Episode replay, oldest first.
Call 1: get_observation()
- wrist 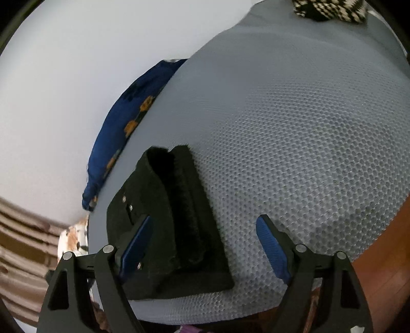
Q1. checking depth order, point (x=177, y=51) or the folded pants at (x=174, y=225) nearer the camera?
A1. the folded pants at (x=174, y=225)

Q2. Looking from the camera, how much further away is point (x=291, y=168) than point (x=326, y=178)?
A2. 26 millimeters

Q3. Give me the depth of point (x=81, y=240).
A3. 647 millimeters

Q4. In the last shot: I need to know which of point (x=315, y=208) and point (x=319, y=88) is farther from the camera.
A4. point (x=319, y=88)

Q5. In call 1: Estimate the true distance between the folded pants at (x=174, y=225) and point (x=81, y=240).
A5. 904 millimeters

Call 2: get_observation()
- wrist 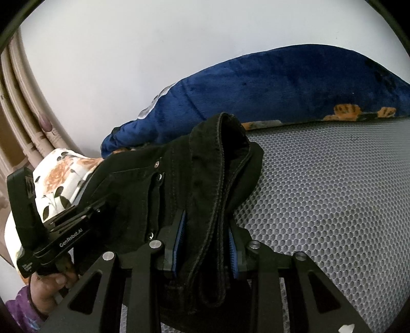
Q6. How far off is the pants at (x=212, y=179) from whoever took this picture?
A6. 106 millimeters

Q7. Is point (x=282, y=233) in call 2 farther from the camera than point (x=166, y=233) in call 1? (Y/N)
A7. N

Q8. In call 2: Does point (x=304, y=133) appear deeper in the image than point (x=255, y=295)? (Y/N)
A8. Y

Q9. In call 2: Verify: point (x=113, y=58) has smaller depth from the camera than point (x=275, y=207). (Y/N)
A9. N

